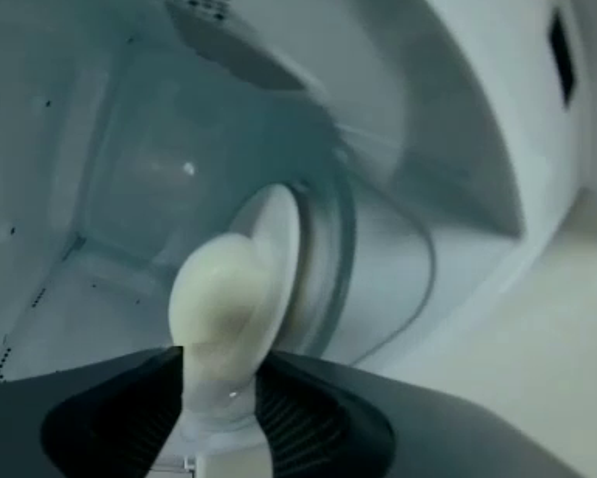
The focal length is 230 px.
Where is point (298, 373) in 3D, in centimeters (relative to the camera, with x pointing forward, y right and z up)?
(8.1, 0.2, -4.8)

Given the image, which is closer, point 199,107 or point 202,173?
point 199,107

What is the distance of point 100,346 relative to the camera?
0.593ft

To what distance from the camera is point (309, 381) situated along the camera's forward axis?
0.07 meters

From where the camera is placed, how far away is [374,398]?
0.07 metres

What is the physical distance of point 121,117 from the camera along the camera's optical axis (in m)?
0.19

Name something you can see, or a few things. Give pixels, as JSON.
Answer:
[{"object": "plate", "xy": [281, 242]}]

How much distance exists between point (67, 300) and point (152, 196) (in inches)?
6.71

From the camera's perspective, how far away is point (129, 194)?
24.1 cm

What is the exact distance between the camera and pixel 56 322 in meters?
0.15

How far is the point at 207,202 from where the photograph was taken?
0.903ft

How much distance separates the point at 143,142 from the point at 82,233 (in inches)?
6.36

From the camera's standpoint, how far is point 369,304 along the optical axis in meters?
0.11

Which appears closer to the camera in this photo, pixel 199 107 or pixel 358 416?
pixel 358 416

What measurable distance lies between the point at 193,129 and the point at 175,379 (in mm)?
244

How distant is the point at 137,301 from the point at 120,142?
0.704 ft

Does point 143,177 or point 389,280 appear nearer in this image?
point 389,280

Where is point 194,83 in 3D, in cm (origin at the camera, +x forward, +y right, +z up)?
(19.9, -9.9, 16.5)
